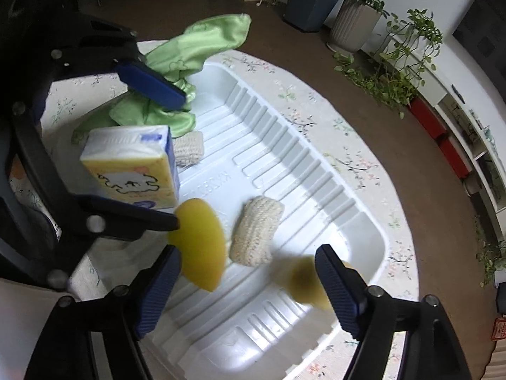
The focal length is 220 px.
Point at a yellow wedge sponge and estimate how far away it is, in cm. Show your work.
Pixel: (199, 242)
Edge pixels: (181, 203), (218, 285)
Apparent size = √((218 - 181)² + (285 - 203)²) = 90 px
Actual size ≈ 5.9 cm
Distance from the camera = focal length · actual size / apparent size = 220 · 5.9 / 90 = 14.4 cm
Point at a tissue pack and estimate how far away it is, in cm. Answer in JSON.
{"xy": [134, 167], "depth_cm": 10.5}
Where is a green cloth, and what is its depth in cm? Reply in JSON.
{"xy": [190, 44], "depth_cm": 12.2}
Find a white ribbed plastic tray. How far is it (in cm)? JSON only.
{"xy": [316, 172], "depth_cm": 18.5}
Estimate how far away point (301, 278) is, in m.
0.14
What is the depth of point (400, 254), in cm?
18.9
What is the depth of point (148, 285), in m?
0.07
